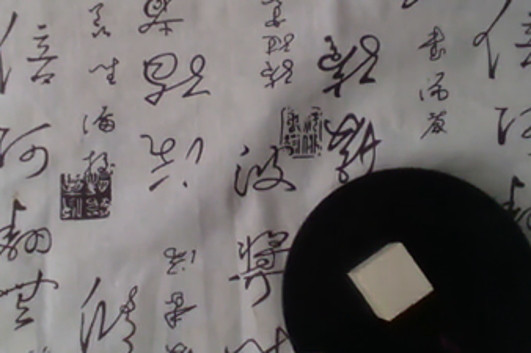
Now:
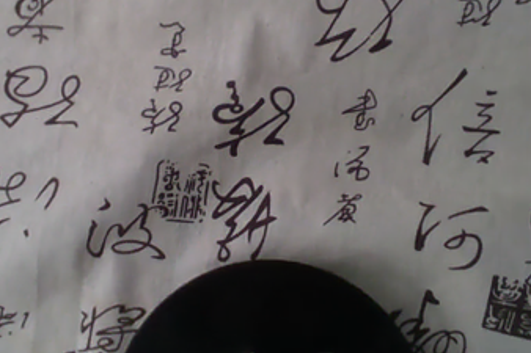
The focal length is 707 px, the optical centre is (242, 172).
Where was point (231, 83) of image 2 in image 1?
[328, 38]
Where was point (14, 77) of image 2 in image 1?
[151, 65]
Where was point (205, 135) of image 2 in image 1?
[314, 82]
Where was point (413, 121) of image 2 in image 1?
[475, 46]
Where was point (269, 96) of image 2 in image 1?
[359, 43]
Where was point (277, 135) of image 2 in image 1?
[369, 75]
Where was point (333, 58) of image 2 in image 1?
[404, 6]
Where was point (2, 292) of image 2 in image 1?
[173, 235]
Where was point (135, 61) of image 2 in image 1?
[246, 35]
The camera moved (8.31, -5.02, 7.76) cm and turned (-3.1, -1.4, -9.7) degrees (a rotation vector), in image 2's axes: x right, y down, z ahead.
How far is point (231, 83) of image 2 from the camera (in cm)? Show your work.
Same point in image 1: (328, 38)
Lens distortion: small
With the camera's turn undone = (328, 38) rotated by (3.1, 1.4, 9.7) degrees = (372, 16)
Disparity in x = 372 - 231 = 141 px
Pixels from centre = 372 - 242 = 130 px
Depth = (focal length × move right - pixels from centre × move ahead) / disparity = (707 × 8.31 - 130 × 7.76) / 141 = (5875.17 - 1008.8) / 141 = 4866.37 / 141 = 34.5 cm
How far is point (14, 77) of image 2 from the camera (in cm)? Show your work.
Same point in image 1: (151, 65)
Lens distortion: small
With the camera's turn undone = (151, 65) rotated by (3.1, 1.4, 9.7) degrees = (190, 13)
Disparity in x = 190 - 14 = 176 px
Pixels from centre = 190 - 242 = -52 px
Depth = (focal length × move right - pixels from centre × move ahead) / disparity = (707 × 8.31 - (-52) × 7.76) / 176 = (5875.17 - (-403.52)) / 176 = 6278.69 / 176 = 35.7 cm
